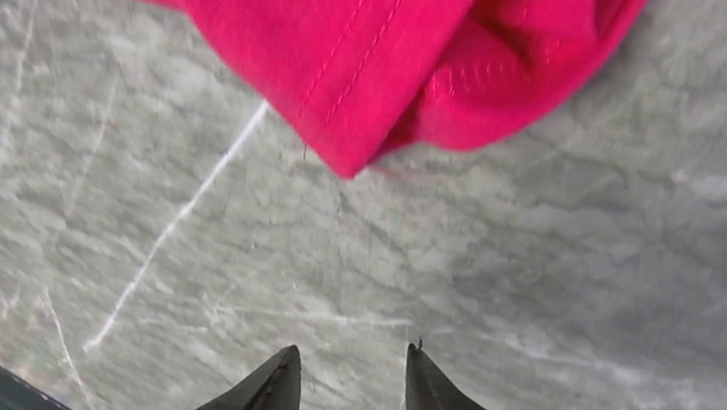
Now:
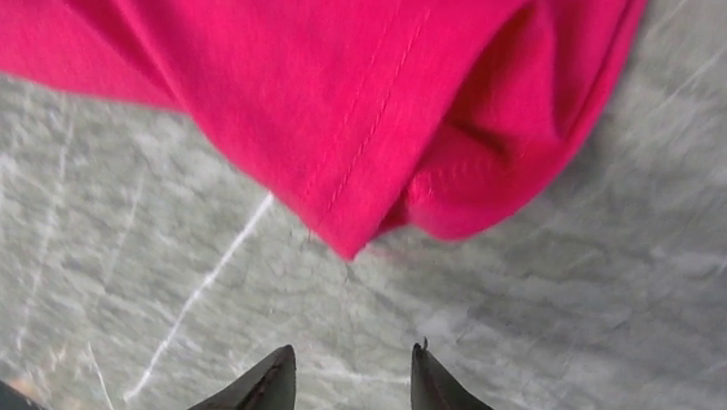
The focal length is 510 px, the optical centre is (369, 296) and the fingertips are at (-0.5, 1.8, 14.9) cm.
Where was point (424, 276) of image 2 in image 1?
[425, 204]
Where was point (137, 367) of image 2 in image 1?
[100, 313]
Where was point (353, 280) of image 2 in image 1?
[346, 209]
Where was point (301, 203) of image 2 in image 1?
[301, 107]
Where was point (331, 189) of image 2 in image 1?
[337, 89]
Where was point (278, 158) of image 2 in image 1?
[278, 53]
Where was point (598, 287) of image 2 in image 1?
[611, 216]
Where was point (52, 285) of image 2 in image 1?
[5, 219]
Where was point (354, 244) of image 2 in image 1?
[355, 160]
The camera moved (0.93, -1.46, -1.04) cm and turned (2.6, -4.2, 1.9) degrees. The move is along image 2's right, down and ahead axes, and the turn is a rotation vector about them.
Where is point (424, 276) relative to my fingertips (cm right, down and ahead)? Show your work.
Same point in image 1: (425, 204)
Lens distortion: small
Corrected for the turn = (425, 204) rotated by (-2.6, 4.2, -1.9) degrees = (460, 224)
Parallax in y = 224 - 276 = -52 px
Pixels from centre = 224 - 296 = -72 px
Depth = (focal length * move down - pixels from centre * move ahead) / parallax = (510 * (-1.46) - (-72) * (-1.04)) / (-52) = (-744.6 - 74.88) / (-52) = -819.48 / (-52) = 15.8 cm
Right of the camera = (x - centre x) * depth / focal length = (424 - 369) * 15.8 / 510 = 1.7 cm
Down from the camera = (y - centre y) * depth / focal length = (276 - 296) * 15.8 / 510 = -0.6 cm
Offset = (right, down, depth) - fingertips = (1.7, -0.6, 15.8) - (-0.5, 1.8, 14.9) = (2.2, -2.4, 0.9) cm
Between the fingers? no
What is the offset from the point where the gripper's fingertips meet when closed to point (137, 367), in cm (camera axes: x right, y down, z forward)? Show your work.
Same point in image 1: (100, 313)
Lens distortion: small
Corrected for the turn = (100, 313) rotated by (-2.6, 4.2, -1.9) degrees = (146, 343)
Parallax in y = 343 - 367 = -24 px
Pixels from centre = 343 - 296 = 47 px
Depth = (focal length * move down - pixels from centre * move ahead) / parallax = (510 * (-1.46) - 47 * (-1.04)) / (-24) = (-744.6 - (-48.88)) / (-24) = -695.72 / (-24) = 29.0 cm
Right of the camera = (x - centre x) * depth / focal length = (137 - 369) * 29.0 / 510 = -13.2 cm
Down from the camera = (y - centre y) * depth / focal length = (367 - 296) * 29.0 / 510 = 4.0 cm
Offset = (right, down, depth) - fingertips = (-13.2, 4.0, 29.0) - (-0.5, 1.8, 14.9) = (-12.7, 2.2, 14.1) cm
Between the fingers? no
